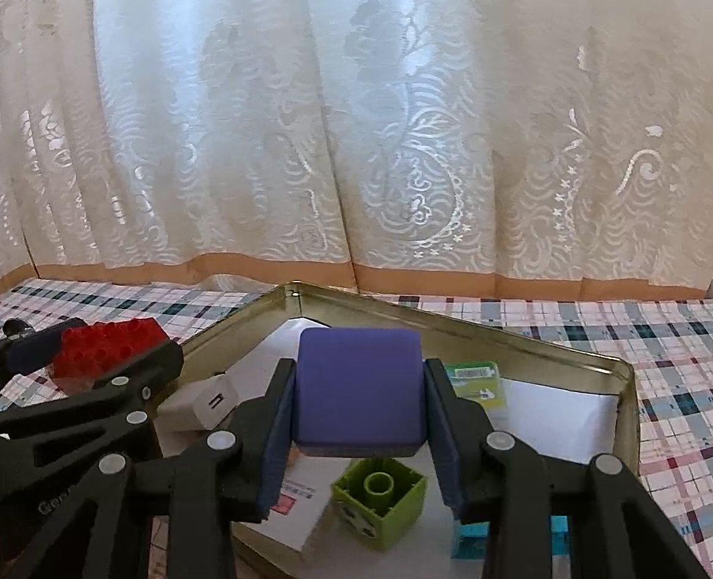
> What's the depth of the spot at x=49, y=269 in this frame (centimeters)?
50 centimeters.
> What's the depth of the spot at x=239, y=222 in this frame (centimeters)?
41 centimeters.
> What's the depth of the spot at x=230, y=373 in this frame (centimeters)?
29 centimeters.
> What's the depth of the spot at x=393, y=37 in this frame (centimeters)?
27 centimeters.
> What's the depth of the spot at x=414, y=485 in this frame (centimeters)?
15 centimeters.
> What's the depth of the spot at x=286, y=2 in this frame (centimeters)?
26 centimeters.
